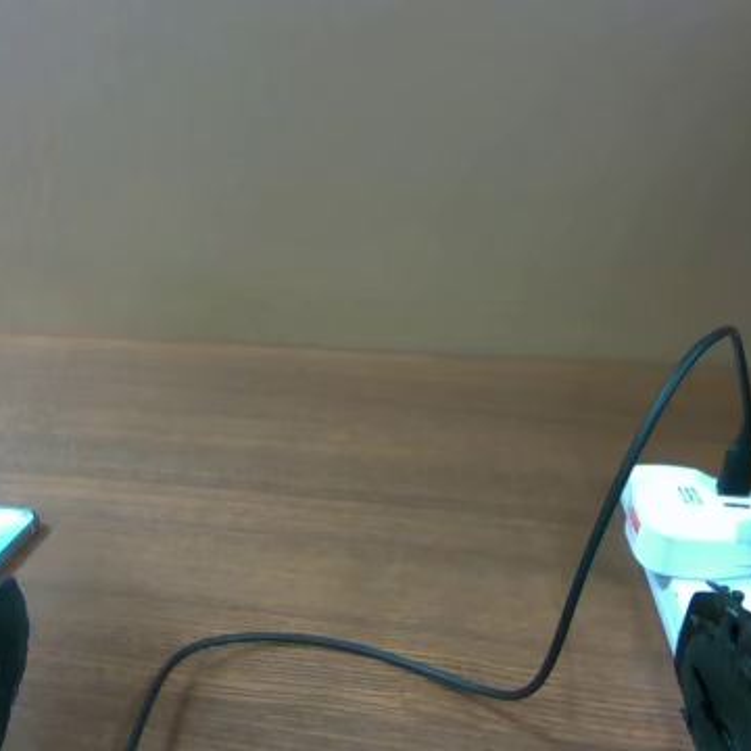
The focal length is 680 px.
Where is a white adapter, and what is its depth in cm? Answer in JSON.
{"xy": [706, 535], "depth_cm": 32.2}
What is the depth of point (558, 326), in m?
0.624
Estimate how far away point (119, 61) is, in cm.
56.4
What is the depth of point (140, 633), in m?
0.334
